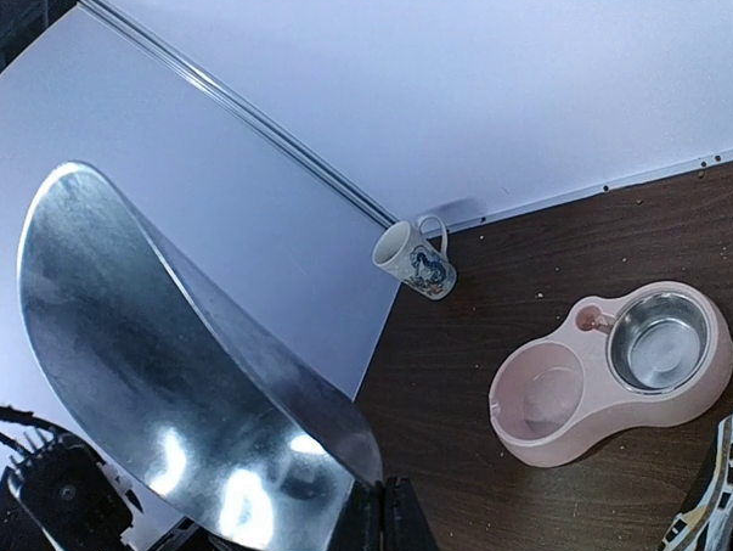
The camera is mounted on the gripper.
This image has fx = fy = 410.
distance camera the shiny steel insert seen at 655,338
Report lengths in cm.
The camera is 38.0 cm from the shiny steel insert seen at 655,338.
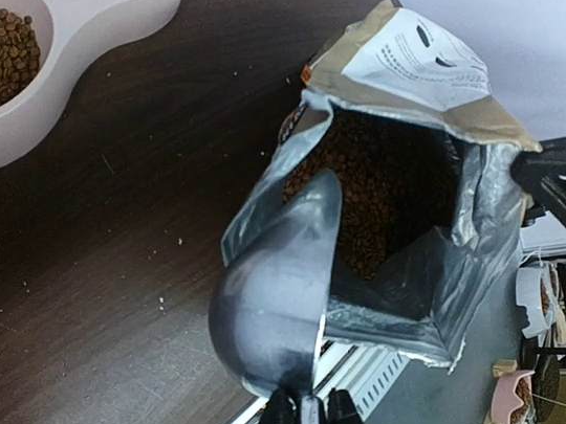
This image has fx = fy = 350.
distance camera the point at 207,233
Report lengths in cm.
The camera is 30.0 cm from the point at 207,233.
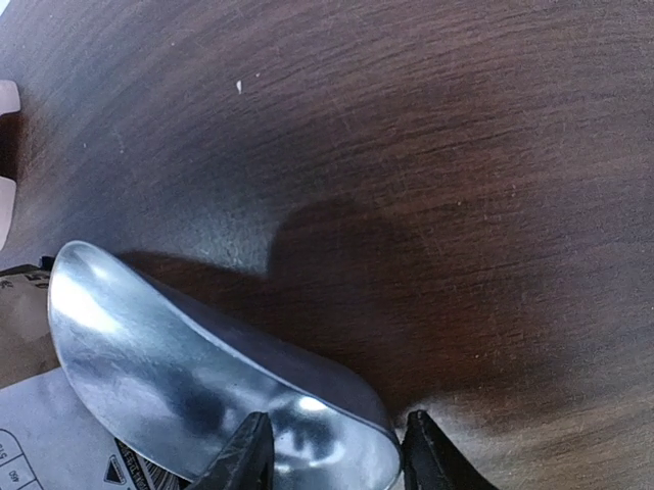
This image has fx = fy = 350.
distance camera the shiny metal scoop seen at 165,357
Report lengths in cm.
The camera is 8.2 cm from the shiny metal scoop seen at 165,357.
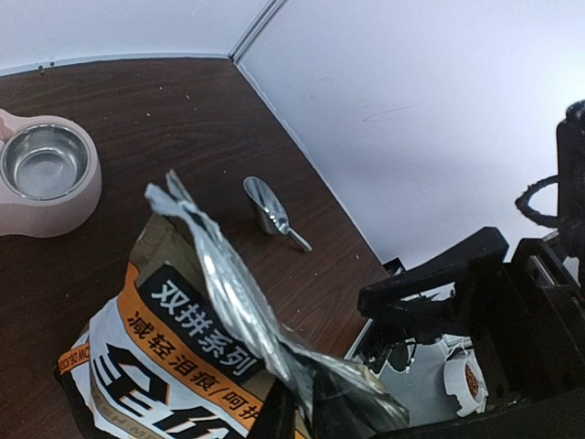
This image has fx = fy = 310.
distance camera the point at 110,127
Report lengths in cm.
The camera is 40.3 cm from the point at 110,127.
